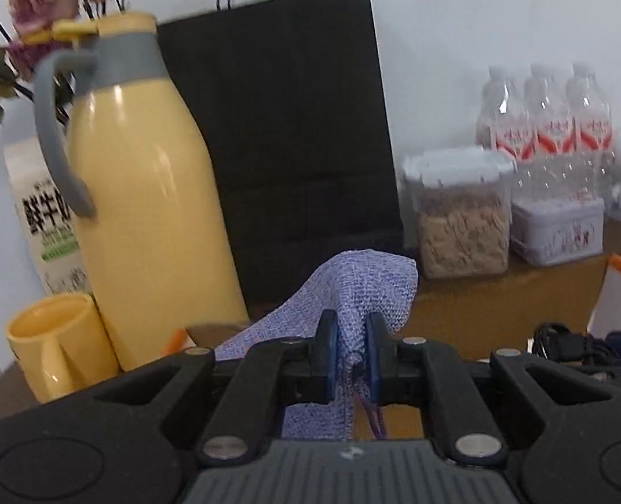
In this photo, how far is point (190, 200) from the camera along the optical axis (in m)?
0.342

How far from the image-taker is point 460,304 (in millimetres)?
287

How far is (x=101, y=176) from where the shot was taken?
0.986 feet

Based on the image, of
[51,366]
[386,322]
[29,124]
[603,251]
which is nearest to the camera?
[386,322]

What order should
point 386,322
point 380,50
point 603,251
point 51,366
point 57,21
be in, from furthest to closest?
point 380,50 > point 603,251 > point 57,21 > point 51,366 > point 386,322

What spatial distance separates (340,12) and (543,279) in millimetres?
308

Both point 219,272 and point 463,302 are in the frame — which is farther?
point 219,272

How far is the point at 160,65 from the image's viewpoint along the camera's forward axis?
0.331 metres

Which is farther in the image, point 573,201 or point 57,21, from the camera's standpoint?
point 573,201

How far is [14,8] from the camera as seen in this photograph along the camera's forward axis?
29.1 centimetres

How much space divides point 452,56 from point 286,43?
228 millimetres

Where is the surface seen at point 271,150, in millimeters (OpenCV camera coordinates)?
(-41, -105, 438)

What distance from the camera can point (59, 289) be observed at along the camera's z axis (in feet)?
1.395

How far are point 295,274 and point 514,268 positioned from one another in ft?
0.802

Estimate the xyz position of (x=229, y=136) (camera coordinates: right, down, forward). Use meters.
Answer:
(-0.087, -0.120, 0.440)

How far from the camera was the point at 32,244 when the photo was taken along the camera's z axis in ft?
1.316

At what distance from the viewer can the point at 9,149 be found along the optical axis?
0.392m

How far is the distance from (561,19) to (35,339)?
702mm

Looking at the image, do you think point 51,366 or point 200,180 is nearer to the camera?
point 51,366

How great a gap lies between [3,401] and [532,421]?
462 mm

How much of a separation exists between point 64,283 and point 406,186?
0.401 metres

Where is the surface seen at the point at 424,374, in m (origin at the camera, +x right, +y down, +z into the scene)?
(0.025, 0.027, 0.091)

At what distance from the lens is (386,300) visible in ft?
0.453
